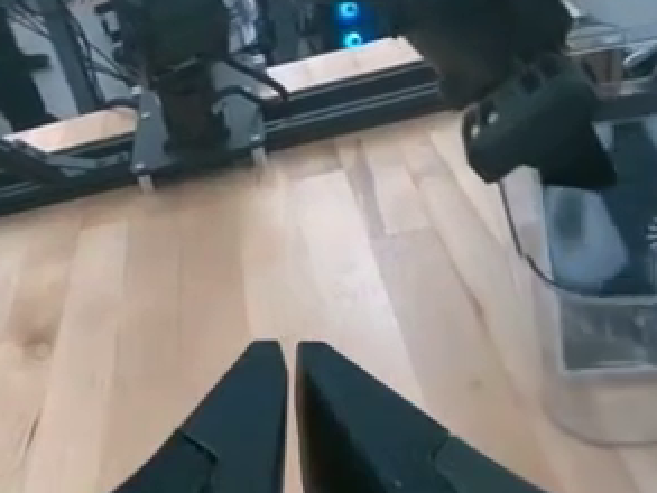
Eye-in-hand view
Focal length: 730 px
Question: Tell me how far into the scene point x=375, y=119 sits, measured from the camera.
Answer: 675 mm

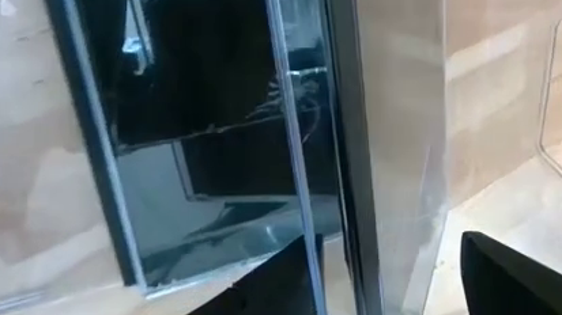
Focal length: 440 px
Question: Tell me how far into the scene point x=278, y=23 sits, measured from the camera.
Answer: 190 mm

